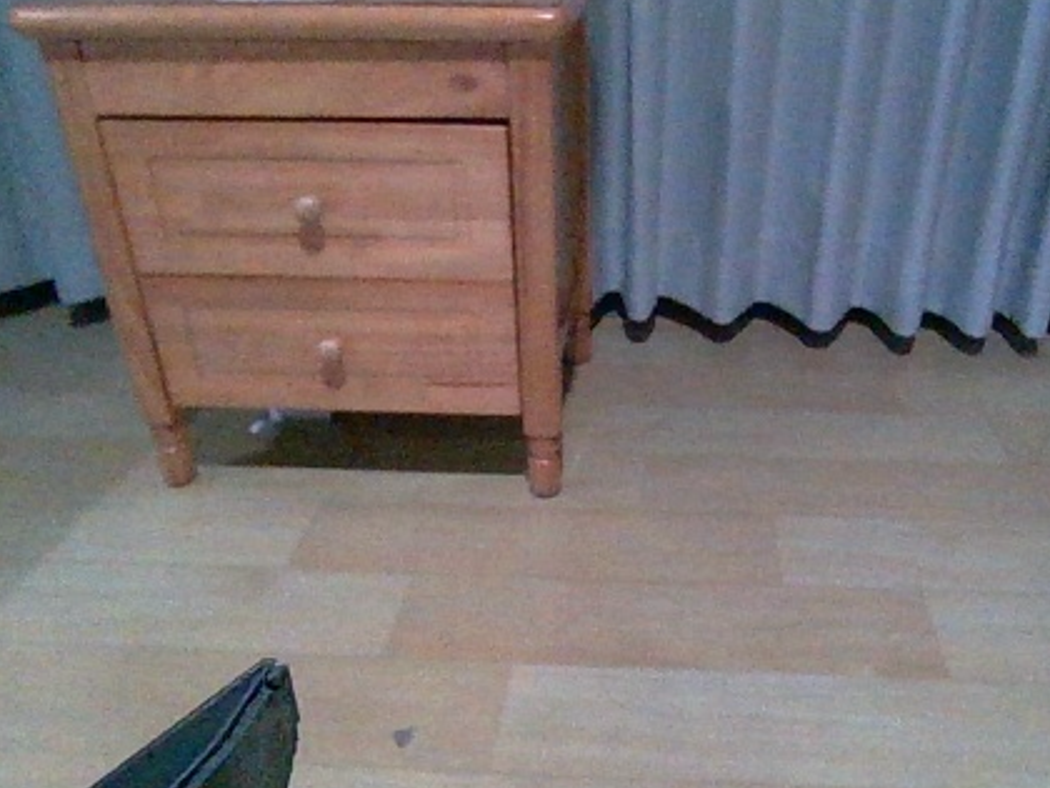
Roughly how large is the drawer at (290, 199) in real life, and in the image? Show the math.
Real span ≈ 36.6 cm
Endpoints: (119, 196), (509, 203)
Span in pixels = √((509 − 119)² + (203 − 196)²) = 390 px
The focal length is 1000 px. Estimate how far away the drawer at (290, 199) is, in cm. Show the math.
Depth = focal length × real span / span in pixels = 1000 × 36.6 / 390 = 93.8 cm
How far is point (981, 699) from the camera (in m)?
0.856
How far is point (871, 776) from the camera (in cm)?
77.8
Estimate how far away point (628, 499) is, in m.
1.112
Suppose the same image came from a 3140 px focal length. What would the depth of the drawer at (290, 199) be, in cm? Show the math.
Depth = focal length × real span / span in pixels = 3140 × 36.6 / 390 = 294.7 cm
